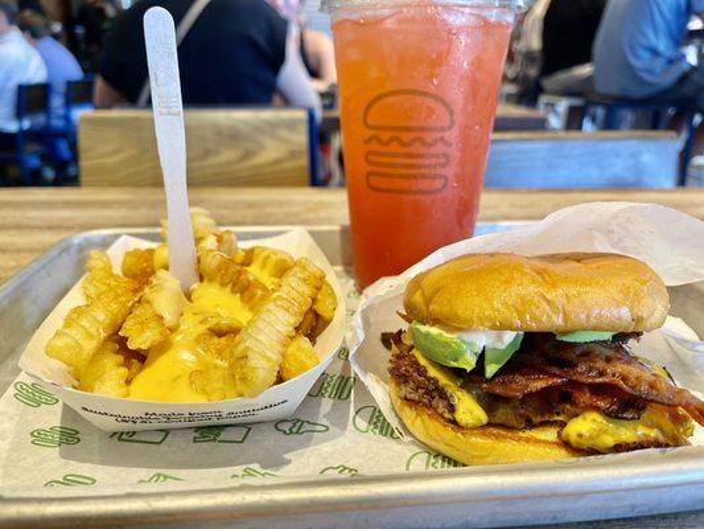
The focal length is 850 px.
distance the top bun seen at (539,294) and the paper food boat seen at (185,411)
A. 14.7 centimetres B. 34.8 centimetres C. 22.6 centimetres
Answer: A
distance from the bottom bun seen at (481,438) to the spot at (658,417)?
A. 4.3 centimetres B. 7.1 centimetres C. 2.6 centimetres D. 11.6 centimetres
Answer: B
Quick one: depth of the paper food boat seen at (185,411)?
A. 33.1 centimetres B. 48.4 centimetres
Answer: A
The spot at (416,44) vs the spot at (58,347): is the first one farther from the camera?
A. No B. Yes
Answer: B
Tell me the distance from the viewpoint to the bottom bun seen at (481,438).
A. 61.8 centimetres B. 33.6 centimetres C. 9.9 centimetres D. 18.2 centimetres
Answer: B
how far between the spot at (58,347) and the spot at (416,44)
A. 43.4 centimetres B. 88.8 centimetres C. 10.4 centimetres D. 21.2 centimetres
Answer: D
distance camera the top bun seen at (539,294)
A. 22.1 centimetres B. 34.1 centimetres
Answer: B
